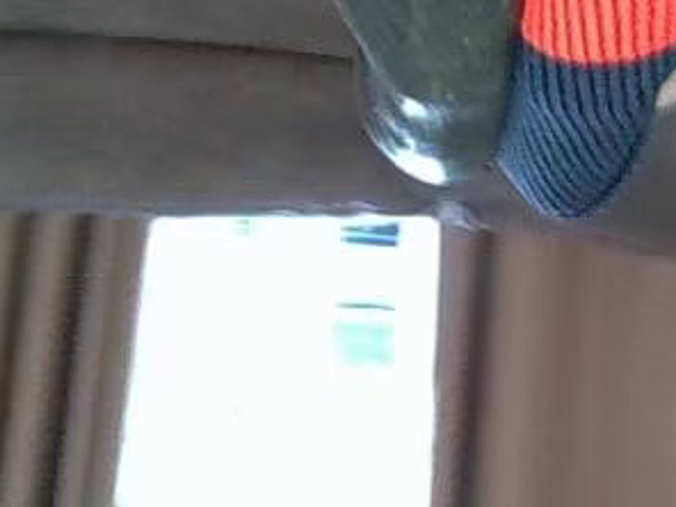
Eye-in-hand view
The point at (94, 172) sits 41.6 inches from the camera.
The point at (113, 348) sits 57.0 inches from the camera.
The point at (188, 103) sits 40.0 inches from the camera.
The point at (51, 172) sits 41.8 inches from the camera.
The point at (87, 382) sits 57.2 inches from the camera.
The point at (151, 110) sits 40.3 inches from the camera.
